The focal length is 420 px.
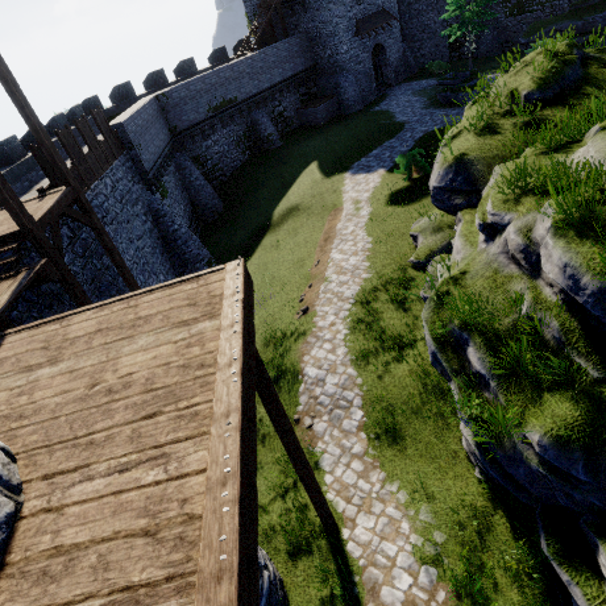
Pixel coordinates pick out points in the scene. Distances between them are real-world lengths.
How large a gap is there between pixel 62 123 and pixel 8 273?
17.4 metres

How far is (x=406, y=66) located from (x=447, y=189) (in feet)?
122

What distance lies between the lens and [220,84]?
97.3 ft

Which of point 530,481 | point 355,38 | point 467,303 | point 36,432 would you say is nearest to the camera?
point 36,432

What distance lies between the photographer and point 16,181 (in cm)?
1717

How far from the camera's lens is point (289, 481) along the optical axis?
34.9ft

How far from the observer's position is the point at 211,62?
34358 millimetres

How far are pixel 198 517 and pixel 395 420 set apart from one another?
305 inches

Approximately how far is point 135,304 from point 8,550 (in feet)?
12.0

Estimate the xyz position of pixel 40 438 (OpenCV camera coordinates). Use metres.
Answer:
(-2.99, 1.53, 4.82)

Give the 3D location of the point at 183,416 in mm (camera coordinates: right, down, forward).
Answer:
(-1253, 1188, 4465)

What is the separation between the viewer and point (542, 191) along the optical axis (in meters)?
7.69

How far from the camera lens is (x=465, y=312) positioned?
8.00 metres

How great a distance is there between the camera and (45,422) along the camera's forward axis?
5.02 meters

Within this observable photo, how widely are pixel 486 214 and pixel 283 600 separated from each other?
840cm

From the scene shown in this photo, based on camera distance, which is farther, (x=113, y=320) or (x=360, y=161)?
(x=360, y=161)

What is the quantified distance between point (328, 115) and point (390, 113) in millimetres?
6683

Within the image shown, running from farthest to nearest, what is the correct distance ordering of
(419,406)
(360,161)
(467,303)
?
1. (360,161)
2. (419,406)
3. (467,303)

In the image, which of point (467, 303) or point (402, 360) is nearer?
point (467, 303)

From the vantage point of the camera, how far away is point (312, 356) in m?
13.1

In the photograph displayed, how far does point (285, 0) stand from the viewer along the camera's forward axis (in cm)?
3405

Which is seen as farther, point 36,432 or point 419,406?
point 419,406

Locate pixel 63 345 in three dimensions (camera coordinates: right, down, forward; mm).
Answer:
(-3587, 630, 6310)
